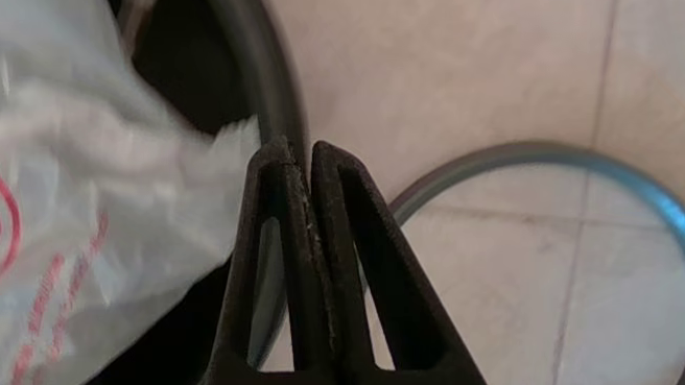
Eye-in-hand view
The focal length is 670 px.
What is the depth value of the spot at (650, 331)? The spot at (650, 331) sits about 48.4 centimeters away.
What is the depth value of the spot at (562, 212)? The spot at (562, 212) sits about 46.6 centimeters away.
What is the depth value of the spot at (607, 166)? The spot at (607, 166) sits about 45.2 centimeters away.
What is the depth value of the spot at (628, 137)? The spot at (628, 137) sits about 45.8 centimeters away.
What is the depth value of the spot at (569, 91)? The spot at (569, 91) sits about 45.1 centimeters away.
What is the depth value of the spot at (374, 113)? The spot at (374, 113) sits about 45.0 centimeters away.
